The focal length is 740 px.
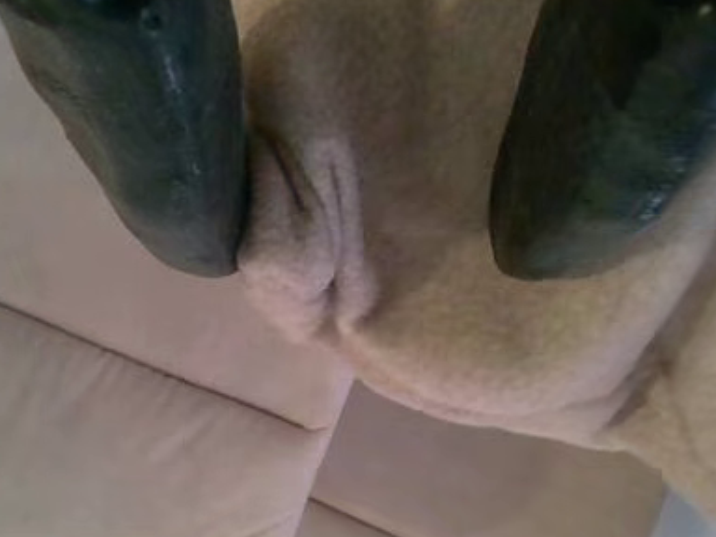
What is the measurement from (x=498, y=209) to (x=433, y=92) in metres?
0.017

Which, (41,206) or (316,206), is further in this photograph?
(41,206)

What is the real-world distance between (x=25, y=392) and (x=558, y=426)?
53.1 cm

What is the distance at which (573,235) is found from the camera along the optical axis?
89 mm

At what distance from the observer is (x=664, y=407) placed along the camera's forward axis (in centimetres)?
11.9

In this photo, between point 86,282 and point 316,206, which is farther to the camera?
point 86,282

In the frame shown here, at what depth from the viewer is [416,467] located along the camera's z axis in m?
0.903

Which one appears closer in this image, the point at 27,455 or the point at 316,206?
the point at 316,206

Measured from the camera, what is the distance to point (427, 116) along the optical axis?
9.8 cm

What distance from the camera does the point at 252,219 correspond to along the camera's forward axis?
0.088 m

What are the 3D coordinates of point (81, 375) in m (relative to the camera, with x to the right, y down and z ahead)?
(-0.221, 0.085, 0.576)

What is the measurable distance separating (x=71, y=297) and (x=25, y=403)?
0.091 m

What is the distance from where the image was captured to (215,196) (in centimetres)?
7.9

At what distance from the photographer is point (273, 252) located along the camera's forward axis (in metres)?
0.091

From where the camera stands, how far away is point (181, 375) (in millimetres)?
597

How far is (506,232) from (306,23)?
3.6 cm

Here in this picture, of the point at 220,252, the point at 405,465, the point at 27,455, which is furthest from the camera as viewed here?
the point at 405,465

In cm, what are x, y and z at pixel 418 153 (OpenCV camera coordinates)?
(0.8, -1.5, 9.9)

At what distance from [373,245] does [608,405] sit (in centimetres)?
4.9

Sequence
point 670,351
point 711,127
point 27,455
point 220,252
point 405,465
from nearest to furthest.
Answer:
point 711,127 < point 220,252 < point 670,351 < point 27,455 < point 405,465

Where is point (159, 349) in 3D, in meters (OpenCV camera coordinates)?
(-0.162, 0.066, 0.593)

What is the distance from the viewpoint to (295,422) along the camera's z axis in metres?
0.619

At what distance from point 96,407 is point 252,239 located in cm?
53.5
